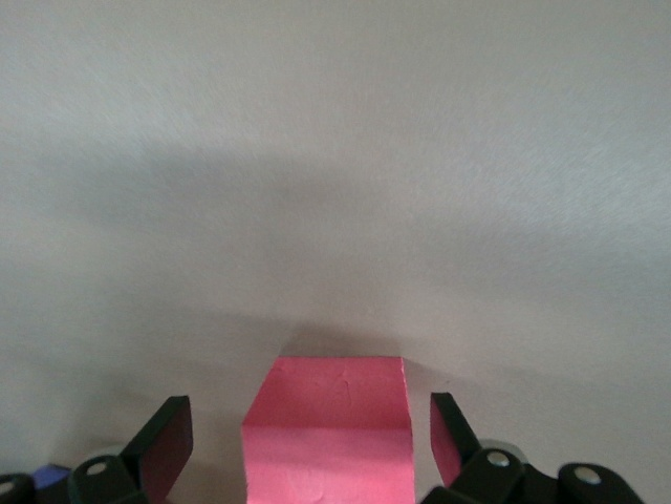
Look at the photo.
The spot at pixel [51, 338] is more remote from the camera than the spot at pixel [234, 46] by 0.031 m.
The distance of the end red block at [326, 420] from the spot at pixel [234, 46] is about 0.160 m.
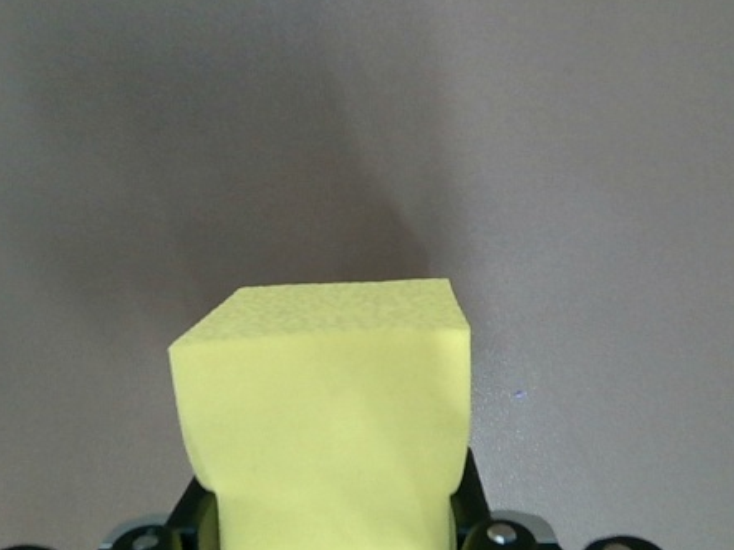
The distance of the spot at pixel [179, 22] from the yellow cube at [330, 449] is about 0.142 m.
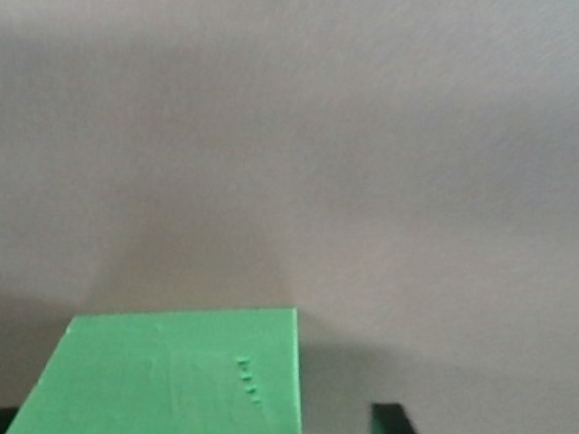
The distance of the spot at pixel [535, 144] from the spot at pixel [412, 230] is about 0.037 m.
